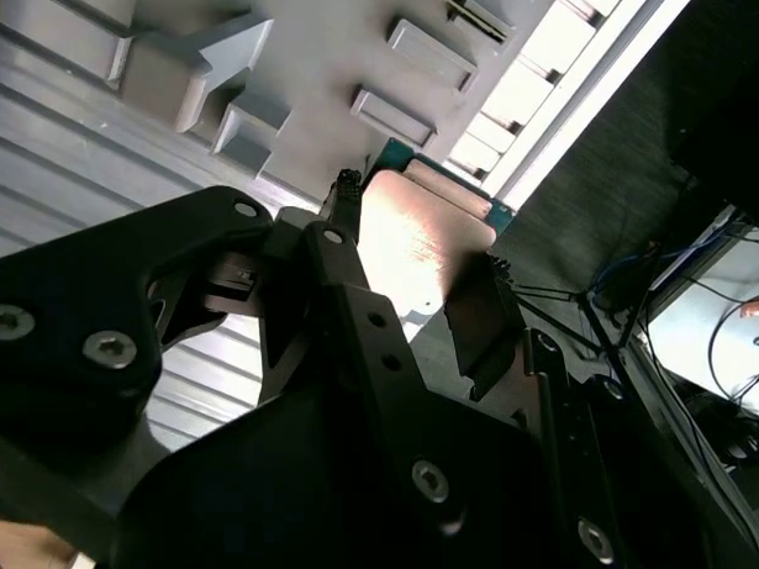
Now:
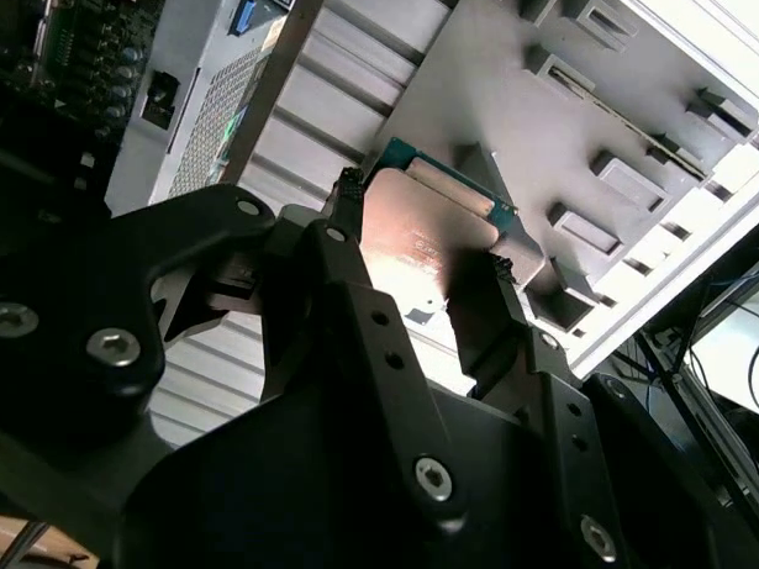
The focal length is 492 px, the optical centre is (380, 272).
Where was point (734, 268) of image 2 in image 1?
[680, 238]
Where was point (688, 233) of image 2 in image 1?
[519, 127]
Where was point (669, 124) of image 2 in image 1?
out of view
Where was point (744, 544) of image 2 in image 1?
on the gripper
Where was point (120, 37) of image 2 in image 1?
out of view
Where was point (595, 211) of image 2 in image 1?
[401, 95]
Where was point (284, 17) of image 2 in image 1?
out of view
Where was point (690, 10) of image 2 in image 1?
out of view
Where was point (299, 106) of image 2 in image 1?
out of view
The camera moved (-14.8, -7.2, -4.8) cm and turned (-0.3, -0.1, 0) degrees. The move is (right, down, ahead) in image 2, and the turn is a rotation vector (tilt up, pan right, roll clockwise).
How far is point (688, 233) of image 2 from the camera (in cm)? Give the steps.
Same point in image 1: (519, 127)
Lens distortion: small
Corrected for the turn = (519, 127) rotated by (0.3, 0.1, 0) degrees = (520, 124)
Parallax in x = 520 - 688 = -168 px
Pixels from centre = 520 - 380 = 140 px
Depth = (focal length * move right - pixels from centre * move ahead) / parallax = (492 * (-14.8) - 140 * (-4.8)) / (-168) = (-7281.6 - (-672)) / (-168) = -6609.6 / (-168) = 39.3 cm
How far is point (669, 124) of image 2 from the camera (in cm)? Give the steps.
Same point in image 1: out of view, so can't triangulate
Estimated depth ~ 33.2 cm
